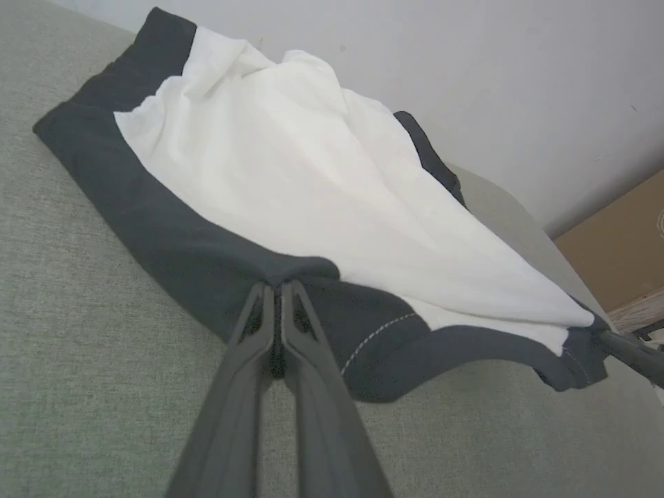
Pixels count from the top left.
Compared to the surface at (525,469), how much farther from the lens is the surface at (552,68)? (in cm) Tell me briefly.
39.6 centimetres.

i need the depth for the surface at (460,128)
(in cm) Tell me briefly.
Approximately 73.4 centimetres.

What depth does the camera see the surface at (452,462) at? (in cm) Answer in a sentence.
It's 23.1 centimetres away.

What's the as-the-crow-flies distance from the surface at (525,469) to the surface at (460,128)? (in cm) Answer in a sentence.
That's roughly 63.6 centimetres.

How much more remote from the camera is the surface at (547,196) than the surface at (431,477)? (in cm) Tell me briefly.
Approximately 78.1 centimetres.

